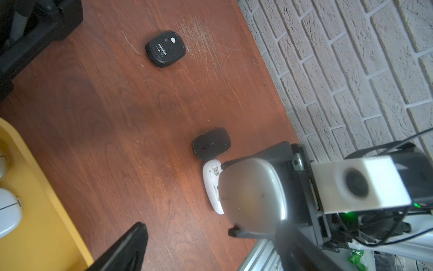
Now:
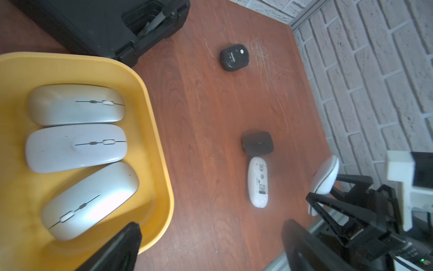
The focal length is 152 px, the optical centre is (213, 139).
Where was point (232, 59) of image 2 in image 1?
[162, 52]
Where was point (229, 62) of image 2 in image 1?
[158, 56]
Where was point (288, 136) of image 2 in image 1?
[246, 123]
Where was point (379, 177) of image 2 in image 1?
[337, 142]
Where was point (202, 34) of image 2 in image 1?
[118, 26]
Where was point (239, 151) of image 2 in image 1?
[191, 159]
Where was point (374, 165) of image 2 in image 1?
[331, 132]
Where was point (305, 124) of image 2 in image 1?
[264, 105]
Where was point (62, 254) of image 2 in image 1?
out of view
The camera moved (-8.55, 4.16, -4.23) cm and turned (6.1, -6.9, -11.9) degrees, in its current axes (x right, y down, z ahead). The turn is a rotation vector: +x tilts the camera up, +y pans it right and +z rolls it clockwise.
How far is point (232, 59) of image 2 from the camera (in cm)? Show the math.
Same point in image 1: (162, 52)
Lens distortion: small, but non-square pixels can throw off triangulation
Depth by eye ~ 40.7 cm
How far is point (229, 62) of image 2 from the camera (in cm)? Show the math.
Same point in image 1: (158, 56)
Lens distortion: small, but non-square pixels can throw off triangulation
Depth by eye ~ 40.1 cm
